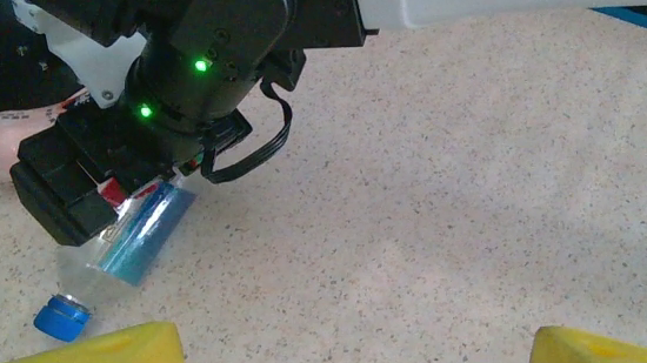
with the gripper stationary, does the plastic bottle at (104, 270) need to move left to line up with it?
no
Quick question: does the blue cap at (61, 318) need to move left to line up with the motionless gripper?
no
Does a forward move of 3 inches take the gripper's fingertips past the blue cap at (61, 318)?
no
